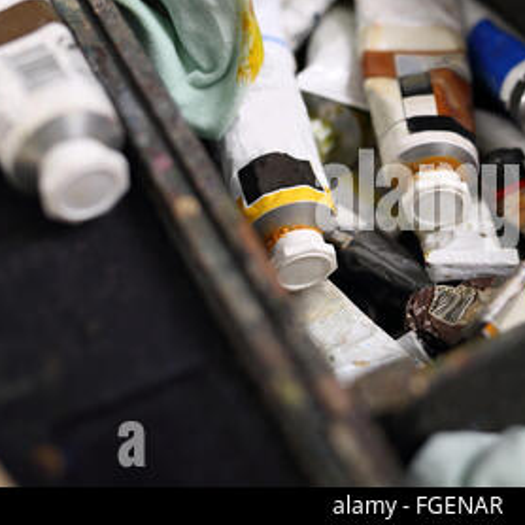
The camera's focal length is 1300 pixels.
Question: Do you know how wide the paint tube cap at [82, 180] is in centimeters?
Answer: 2.6 centimeters

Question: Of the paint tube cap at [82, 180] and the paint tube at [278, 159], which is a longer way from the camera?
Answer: The paint tube

